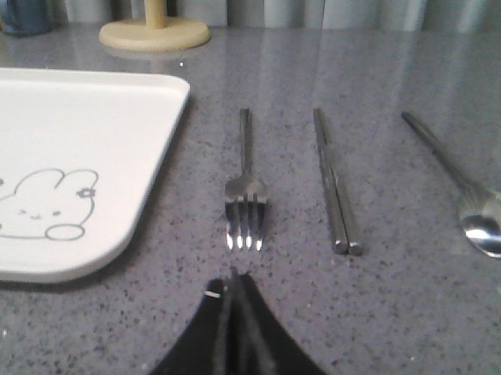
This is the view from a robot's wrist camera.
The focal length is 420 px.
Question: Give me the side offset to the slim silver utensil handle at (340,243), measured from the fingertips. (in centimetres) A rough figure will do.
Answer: Right by 6 centimetres.

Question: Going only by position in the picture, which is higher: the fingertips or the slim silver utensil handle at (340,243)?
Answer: The slim silver utensil handle at (340,243).

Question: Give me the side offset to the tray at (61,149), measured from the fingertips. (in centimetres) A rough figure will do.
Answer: Left by 12 centimetres.

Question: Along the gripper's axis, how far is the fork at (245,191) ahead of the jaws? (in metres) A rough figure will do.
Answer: 0.13 metres.

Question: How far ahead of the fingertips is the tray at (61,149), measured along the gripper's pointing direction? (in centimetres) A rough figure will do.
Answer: 20 centimetres.

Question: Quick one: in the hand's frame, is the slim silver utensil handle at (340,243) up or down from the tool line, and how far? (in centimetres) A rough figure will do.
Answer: Down by 3 centimetres.

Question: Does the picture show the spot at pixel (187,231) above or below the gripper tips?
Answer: Above.

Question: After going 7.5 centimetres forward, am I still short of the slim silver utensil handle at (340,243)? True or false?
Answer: True.

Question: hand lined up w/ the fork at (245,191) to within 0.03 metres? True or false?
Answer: True.

